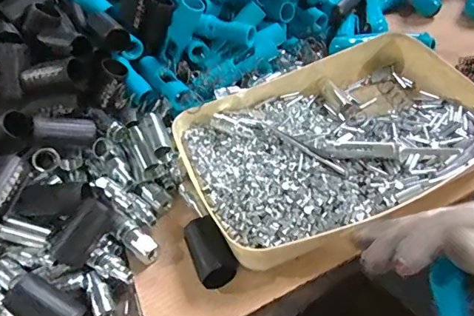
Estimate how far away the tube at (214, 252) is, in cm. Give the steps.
Endpoints: (192, 219), (225, 285)
Real size ≈ 7.0 cm
Size in the image = sqrt((225 - 192)^2 + (285 - 219)^2) = 74 px
Focal length ≈ 430 px
Depth = focal length * real size / size in the image = 430 * 7.0 / 74 = 40.7 cm
